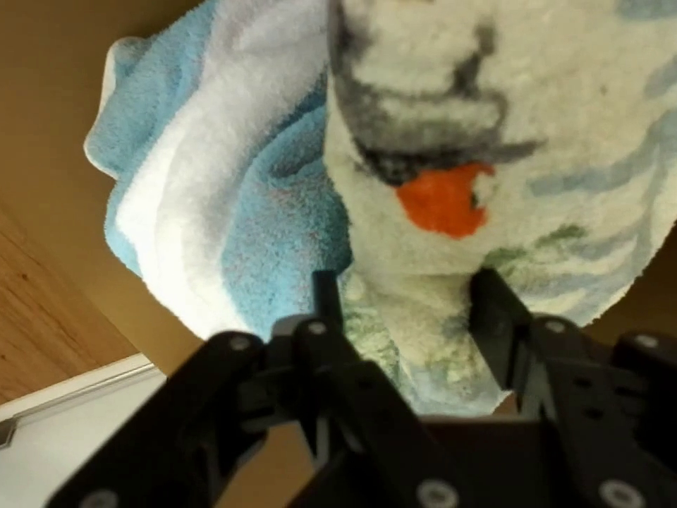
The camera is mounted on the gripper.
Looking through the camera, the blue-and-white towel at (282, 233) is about 18 cm away.
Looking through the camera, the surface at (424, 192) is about 14 cm away.
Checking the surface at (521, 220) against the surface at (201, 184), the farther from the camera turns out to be the surface at (201, 184).
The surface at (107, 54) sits 27 cm from the camera.
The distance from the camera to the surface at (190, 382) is 10 cm.
